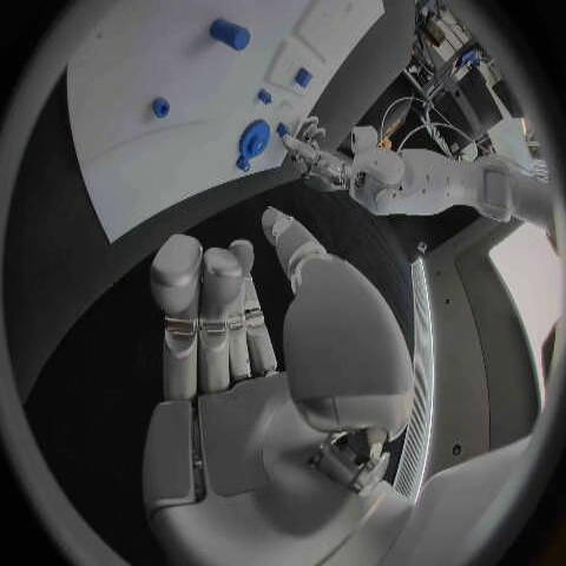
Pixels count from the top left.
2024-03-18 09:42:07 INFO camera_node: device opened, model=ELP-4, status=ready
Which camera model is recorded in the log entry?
ELP-4

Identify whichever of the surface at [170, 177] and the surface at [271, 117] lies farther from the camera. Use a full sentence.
Comparing how far the surface at [170, 177] and the surface at [271, 117] are from the camera, the farther is the surface at [271, 117].

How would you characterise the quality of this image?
The image is somewhat soft and strongly distorted by a fisheye lens, with dark edges.

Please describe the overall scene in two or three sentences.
A robotic hand with pale, segmented fingers fills the foreground, above a dark floor. Beyond it, another robotic arm extends from the right towards a white surface on which several blue objects lie. Cables and assorted equipment are visible in the upper right background.

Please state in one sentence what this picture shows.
The picture shows a wide-angle view past a grey and white robotic hand towards a white work surface holding several blue parts, with a second robotic hand reaching in.

